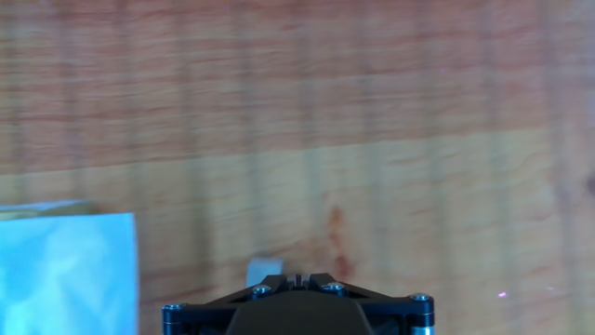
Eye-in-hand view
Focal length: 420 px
3D distance between pixel (550, 80) and pixel (235, 272) (inches)	9.5
depth to pixel (53, 194) (inches)	11.3
measured depth of pixel (296, 70) (inches)	11.1
pixel (53, 194) distance from pixel (527, 133) (inches)	12.6
pixel (366, 135) depth estimate (inches)	11.0
pixel (235, 272) depth (inches)	11.1
straight-line distance pixel (366, 135) to pixel (260, 109) (inches)	2.9
